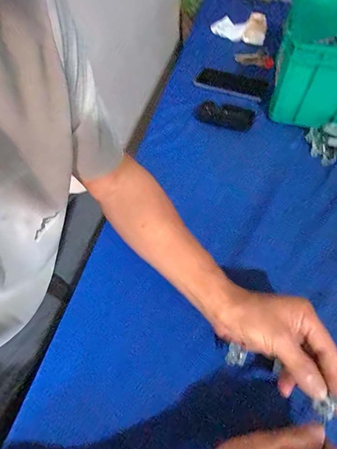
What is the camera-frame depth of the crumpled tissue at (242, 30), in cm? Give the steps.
Opposite edges: (211, 24), (266, 33)
Physical span across the line of sight ≈ 15.6 cm
Apparent span = √((266 − 211)² + (33 − 24)²) = 56 px
Focal length ≈ 270 px
Distance = focal length × physical span ÷ apparent span = 270 × 15.6 ÷ 56 = 75.2 cm
